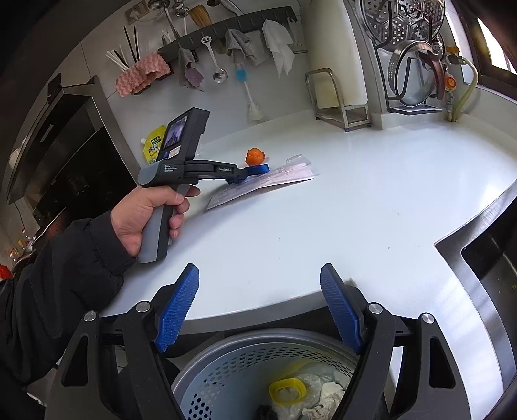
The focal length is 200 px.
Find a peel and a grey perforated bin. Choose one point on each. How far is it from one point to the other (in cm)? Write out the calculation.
Peel: pixel (254, 156), depth: about 39.0 cm
Grey perforated bin: pixel (232, 365), depth: about 22.6 cm
Gap across the image: about 33.7 cm
Depth gap = 39.0 - 22.6 = 16.4 cm
Straight-line distance = sqrt(gap across the image^2 + depth gap^2) = sqrt(33.7^2 + 16.4^2) = 37.5 cm
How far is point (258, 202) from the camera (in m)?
0.293
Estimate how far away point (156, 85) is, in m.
0.480
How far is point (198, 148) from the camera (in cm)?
63.0
